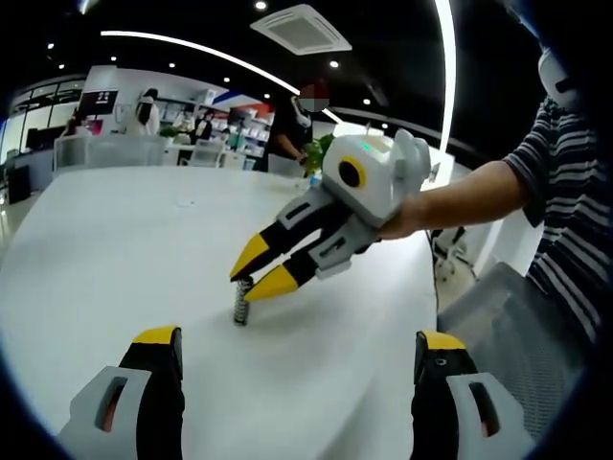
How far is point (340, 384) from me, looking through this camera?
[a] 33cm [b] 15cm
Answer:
b
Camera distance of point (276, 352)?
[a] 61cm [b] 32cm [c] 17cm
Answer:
c
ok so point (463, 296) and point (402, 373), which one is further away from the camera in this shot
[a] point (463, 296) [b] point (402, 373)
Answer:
a
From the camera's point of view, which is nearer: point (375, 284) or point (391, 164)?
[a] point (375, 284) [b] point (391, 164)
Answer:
b
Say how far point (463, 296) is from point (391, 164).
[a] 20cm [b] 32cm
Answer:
b
